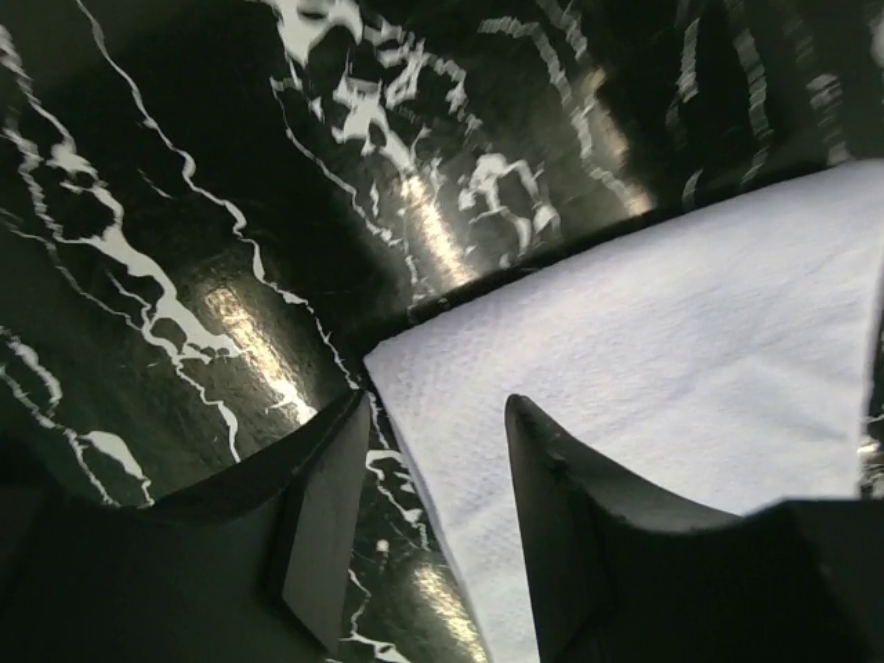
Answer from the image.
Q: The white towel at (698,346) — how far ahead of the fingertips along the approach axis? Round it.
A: Roughly 8 centimetres ahead of the tips.
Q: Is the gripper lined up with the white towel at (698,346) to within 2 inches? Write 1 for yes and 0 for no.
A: 0
